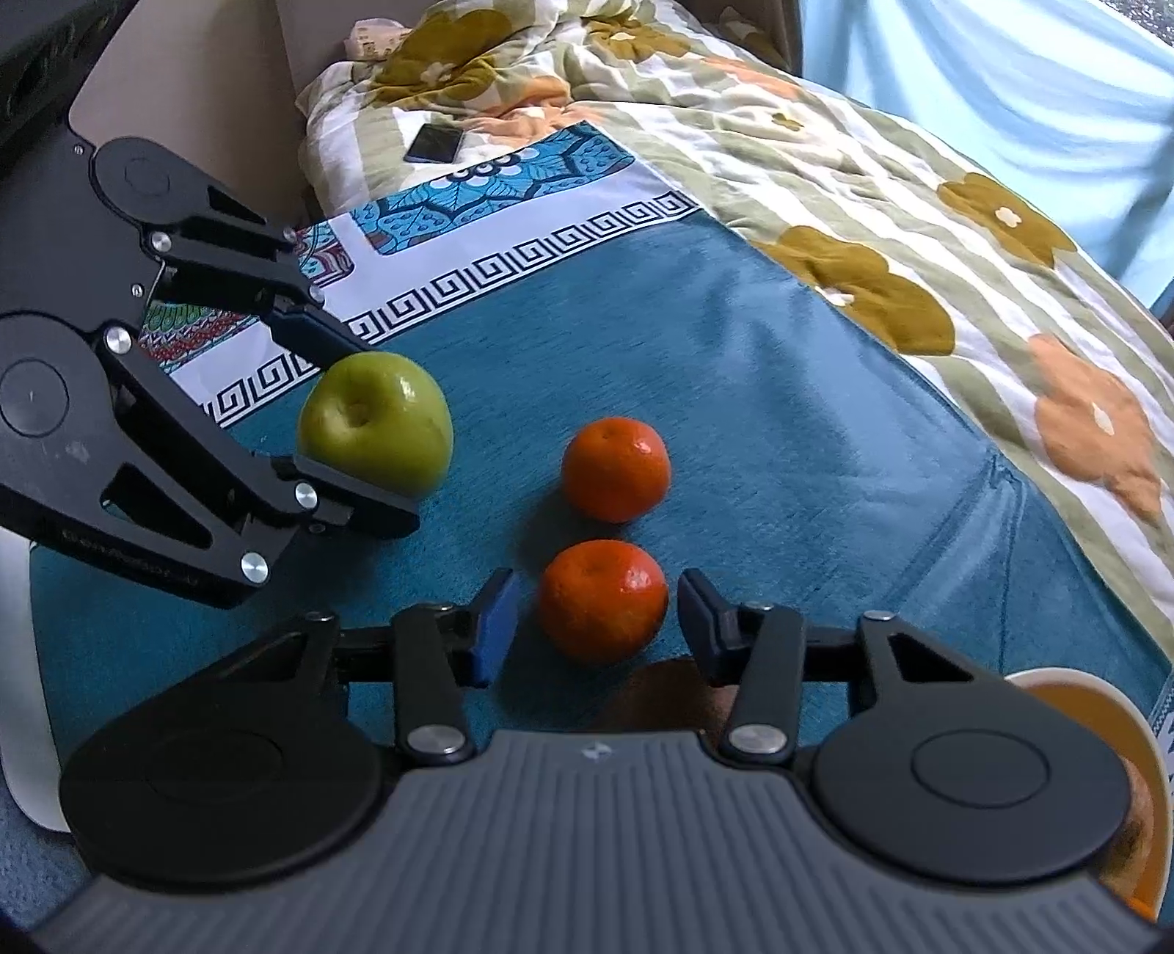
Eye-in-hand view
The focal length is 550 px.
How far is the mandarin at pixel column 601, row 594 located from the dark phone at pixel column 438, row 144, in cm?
I'd say 85.1 cm.
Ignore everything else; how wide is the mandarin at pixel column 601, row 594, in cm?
3.9 cm, roughly.
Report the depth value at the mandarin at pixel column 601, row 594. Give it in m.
Approximately 0.151 m.
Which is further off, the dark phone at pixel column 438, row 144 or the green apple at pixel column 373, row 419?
The dark phone is further away.
